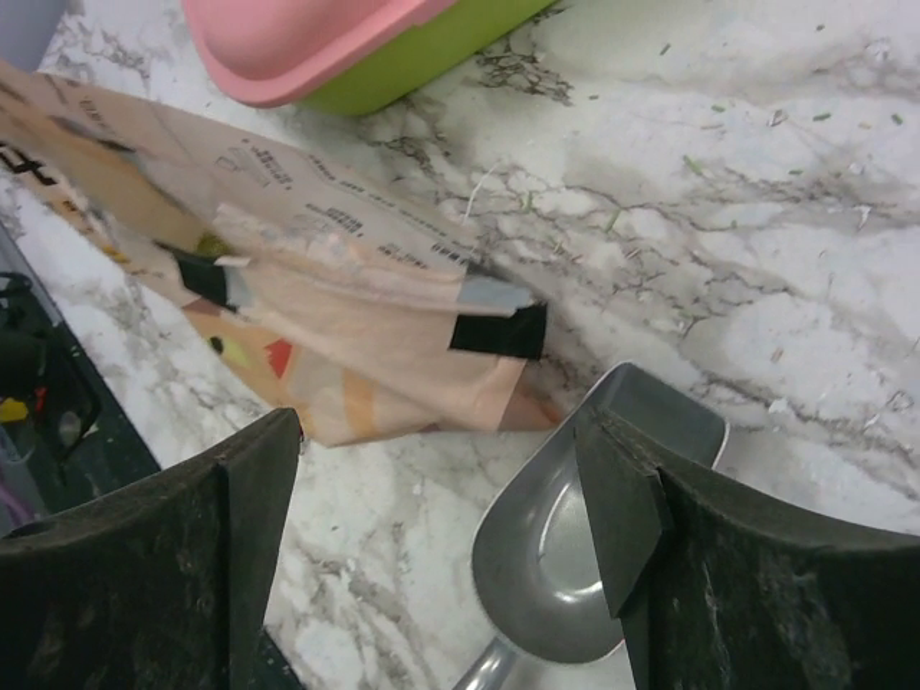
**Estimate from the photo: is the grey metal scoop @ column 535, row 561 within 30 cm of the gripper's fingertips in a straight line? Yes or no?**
yes

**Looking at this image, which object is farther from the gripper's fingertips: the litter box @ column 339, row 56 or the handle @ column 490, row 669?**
the litter box

